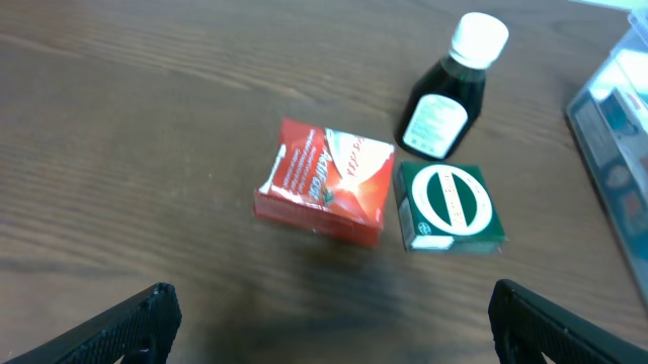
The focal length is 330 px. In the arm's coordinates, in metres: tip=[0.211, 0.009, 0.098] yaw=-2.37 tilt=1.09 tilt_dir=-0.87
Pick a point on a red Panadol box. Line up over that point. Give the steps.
Red Panadol box: pixel (325, 190)
Spot straight below the gripper: (297, 356)
Gap right in the picture: about 0.010 m
Gap up in the picture: about 0.092 m
Picture right, in the arm's axes = (cos(yaw), sin(yaw)) = (cos(-2.37), sin(-2.37)) = (-0.717, -0.697)
Picture up, in the arm's axes = (-sin(yaw), cos(yaw)) = (0.697, -0.717)
Move = gap right * picture right + gap up * picture up = 0.010 * (-0.717, -0.697) + 0.092 * (0.697, -0.717) = (0.057, -0.073) m
New position = tip + move = (0.211, 0.009) + (0.057, -0.073) = (0.268, -0.064) m
Length of the move = sqrt(0.057^2 + (-0.073)^2) = 0.093 m
Already lined up (within 0.02 m)? 0.093 >= 0.02, so no
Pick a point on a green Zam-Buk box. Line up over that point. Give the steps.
Green Zam-Buk box: pixel (449, 217)
Spot straight below the gripper: (297, 356)
Gap right in the picture: about 0.095 m
Gap up in the picture: about 0.082 m
Picture right, in the arm's axes = (cos(yaw), sin(yaw)) = (cos(-2.37), sin(-2.37)) = (-0.717, -0.697)
Picture up, in the arm's axes = (-sin(yaw), cos(yaw)) = (0.697, -0.717)
Move = gap right * picture right + gap up * picture up = 0.095 * (-0.717, -0.697) + 0.082 * (0.697, -0.717) = (-0.011, -0.125) m
New position = tip + move = (0.211, 0.009) + (-0.011, -0.125) = (0.200, -0.116) m
Length of the move = sqrt((-0.011)^2 + (-0.125)^2) = 0.125 m
Already lined up (within 0.02 m)? 0.125 >= 0.02, so no
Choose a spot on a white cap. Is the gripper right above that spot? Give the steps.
White cap: pixel (480, 36)
Spot straight below the gripper: (297, 356)
Gap right in the picture: about 0.094 m
Gap up in the picture: about 0.160 m
Picture right, in the arm's axes = (cos(yaw), sin(yaw)) = (cos(-2.37), sin(-2.37)) = (-0.717, -0.697)
Picture up, in the arm's axes = (-sin(yaw), cos(yaw)) = (0.697, -0.717)
Move = gap right * picture right + gap up * picture up = 0.094 * (-0.717, -0.697) + 0.160 * (0.697, -0.717) = (0.044, -0.180) m
New position = tip + move = (0.211, 0.009) + (0.044, -0.180) = (0.255, -0.171) m
Length of the move = sqrt(0.044^2 + (-0.180)^2) = 0.185 m
Lined up (within 0.02 m)? 0.185 >= 0.02, so no
